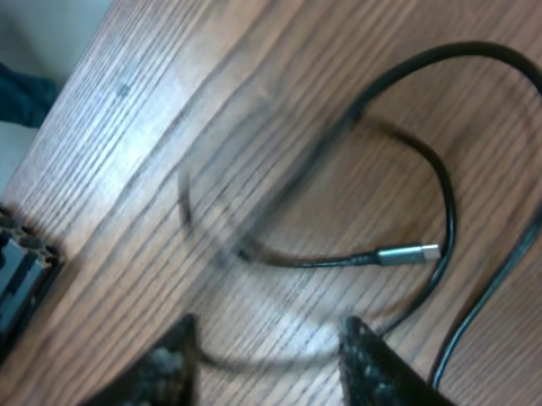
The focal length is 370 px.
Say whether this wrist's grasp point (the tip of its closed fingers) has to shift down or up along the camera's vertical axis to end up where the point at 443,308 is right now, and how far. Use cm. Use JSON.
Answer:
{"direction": "down", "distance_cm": 2.2}

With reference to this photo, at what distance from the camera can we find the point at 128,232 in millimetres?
218

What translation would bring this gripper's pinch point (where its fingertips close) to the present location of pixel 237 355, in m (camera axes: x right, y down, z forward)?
(-0.019, 0.055, 0.117)

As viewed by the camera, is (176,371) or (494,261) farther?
(494,261)

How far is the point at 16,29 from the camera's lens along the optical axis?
0.957 m

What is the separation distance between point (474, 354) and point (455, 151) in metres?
0.108

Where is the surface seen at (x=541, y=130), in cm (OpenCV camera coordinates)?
(13.6, -3.7, 18.1)

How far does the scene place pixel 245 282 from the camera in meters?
0.209

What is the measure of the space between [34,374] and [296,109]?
23.3cm

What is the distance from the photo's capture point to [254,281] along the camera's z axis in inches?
8.19

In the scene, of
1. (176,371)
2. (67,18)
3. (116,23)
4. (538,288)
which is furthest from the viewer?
(67,18)

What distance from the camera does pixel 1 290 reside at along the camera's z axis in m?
0.212

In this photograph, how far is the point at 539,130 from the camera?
0.594 feet

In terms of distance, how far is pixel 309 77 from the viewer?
0.196 meters

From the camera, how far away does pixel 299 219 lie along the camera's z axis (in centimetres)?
20.2

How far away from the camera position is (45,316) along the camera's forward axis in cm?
22.9

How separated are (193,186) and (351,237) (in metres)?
0.093

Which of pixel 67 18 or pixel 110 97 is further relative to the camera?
pixel 67 18

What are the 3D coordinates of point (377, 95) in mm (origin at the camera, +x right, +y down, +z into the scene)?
(56, -57, 192)

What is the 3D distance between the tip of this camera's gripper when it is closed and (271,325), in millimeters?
118

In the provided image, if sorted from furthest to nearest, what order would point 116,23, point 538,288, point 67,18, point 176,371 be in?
1. point 67,18
2. point 116,23
3. point 538,288
4. point 176,371

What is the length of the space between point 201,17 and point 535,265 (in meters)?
0.222

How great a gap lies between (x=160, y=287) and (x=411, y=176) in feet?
0.508

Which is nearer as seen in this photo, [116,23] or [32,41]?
[116,23]

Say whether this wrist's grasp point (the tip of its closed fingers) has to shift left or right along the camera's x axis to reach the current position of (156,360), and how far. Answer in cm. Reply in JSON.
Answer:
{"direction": "left", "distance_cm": 2.1}

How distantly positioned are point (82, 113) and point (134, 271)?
99 millimetres

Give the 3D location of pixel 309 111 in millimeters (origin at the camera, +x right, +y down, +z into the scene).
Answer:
(21, -50, 198)
